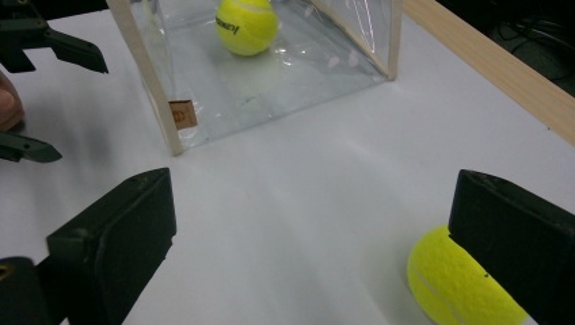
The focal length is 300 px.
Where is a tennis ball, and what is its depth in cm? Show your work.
Pixel: (246, 18)
Opposite edges: (217, 27), (277, 27)
Apparent size = 277 - 217 = 60 px
Physical size ~ 6.3 cm
Depth = focal length * physical size / apparent size = 300 * 6.3 / 60 = 31.5 cm
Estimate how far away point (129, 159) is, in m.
0.266
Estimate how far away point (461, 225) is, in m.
0.088
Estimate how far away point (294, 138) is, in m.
0.281
